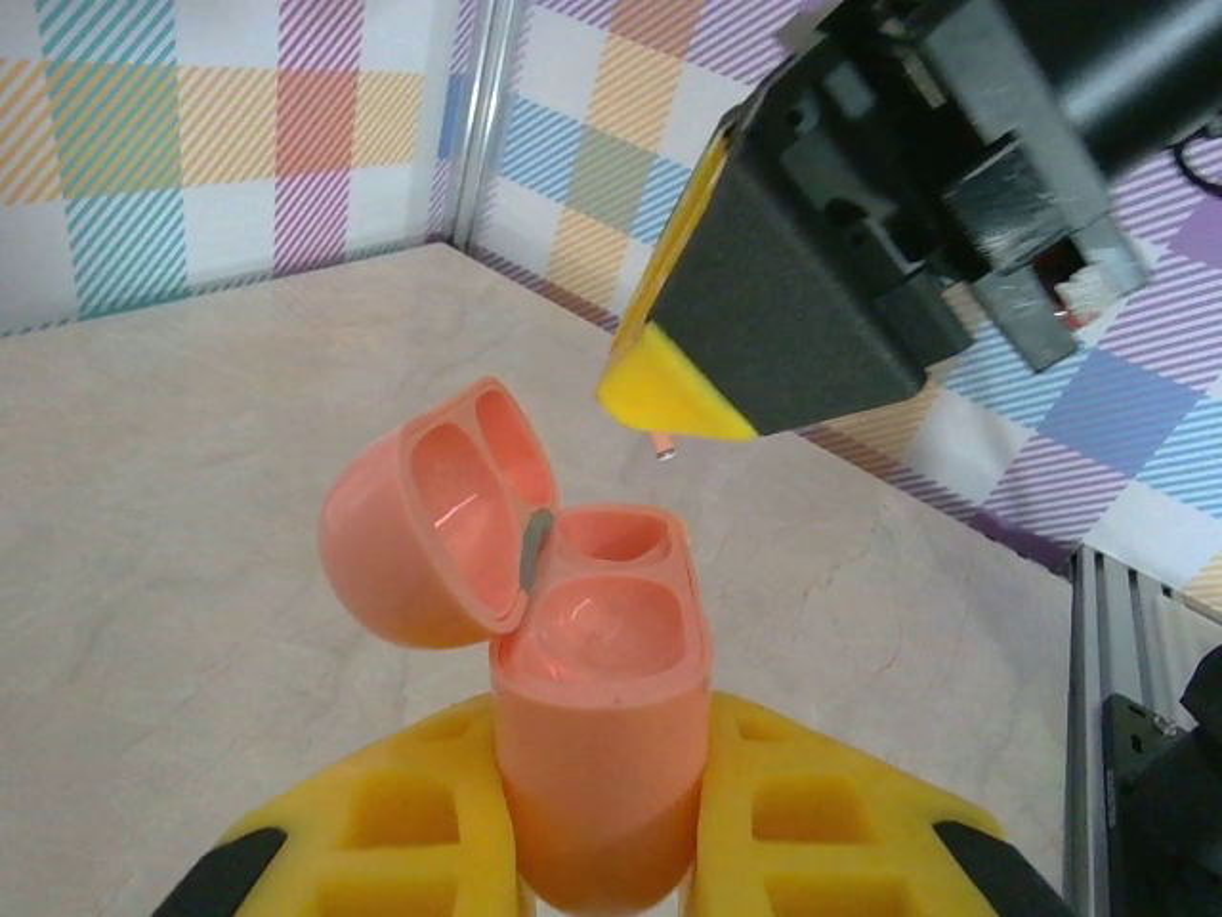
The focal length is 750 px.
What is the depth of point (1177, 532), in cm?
64.7
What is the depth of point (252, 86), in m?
0.59
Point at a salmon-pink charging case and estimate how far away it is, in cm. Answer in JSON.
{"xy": [569, 577], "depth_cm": 8.1}
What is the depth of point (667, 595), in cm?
7.8
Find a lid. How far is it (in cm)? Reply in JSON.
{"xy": [426, 530], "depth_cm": 6.2}
